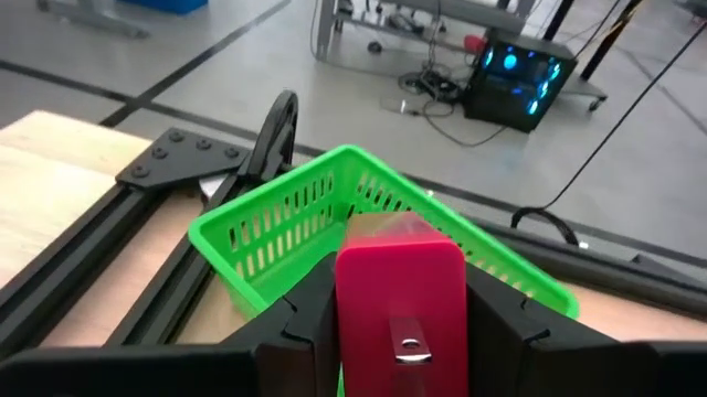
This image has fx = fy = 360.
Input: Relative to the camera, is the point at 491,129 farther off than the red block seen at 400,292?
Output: Yes.
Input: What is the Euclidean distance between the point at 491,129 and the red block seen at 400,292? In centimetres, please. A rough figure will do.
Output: Looks like 232cm.
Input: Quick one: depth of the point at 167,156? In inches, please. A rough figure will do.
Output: 9in or so.
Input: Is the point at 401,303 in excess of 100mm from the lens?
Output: No.
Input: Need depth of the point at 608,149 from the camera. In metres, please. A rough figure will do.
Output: Around 2.30m.
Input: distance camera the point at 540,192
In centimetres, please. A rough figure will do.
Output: Approximately 182cm.
